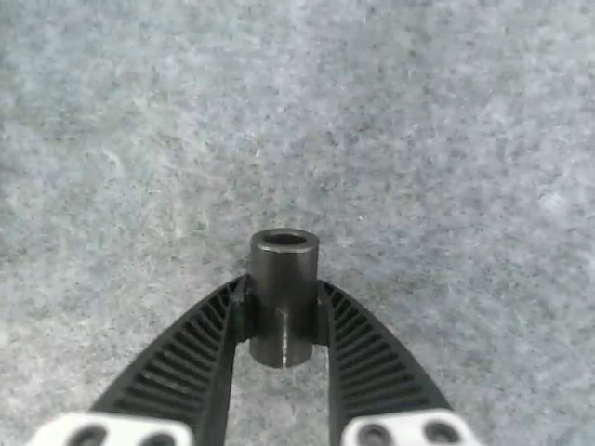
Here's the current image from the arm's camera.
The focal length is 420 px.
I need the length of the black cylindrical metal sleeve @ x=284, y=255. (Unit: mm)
I'd guess 40 millimetres.
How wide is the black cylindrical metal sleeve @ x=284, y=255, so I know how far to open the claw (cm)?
I'd put it at 1.7 centimetres.
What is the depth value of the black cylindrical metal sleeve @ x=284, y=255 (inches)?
I'd estimate 4.5 inches.
